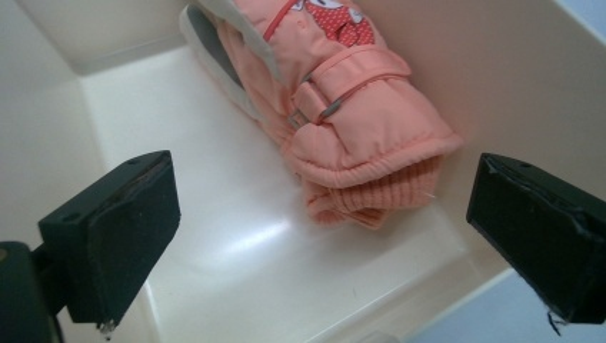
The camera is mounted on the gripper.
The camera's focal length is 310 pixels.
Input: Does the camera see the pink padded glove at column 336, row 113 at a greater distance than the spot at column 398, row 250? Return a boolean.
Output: false
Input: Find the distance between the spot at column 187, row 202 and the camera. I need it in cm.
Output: 21.2cm
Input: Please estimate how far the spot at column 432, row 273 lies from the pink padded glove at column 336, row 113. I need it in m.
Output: 0.133m
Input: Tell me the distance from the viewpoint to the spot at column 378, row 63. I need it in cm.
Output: 15.8cm
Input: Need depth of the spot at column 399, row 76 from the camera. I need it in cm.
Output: 16.6cm
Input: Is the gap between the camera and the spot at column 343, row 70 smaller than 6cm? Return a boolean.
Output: false
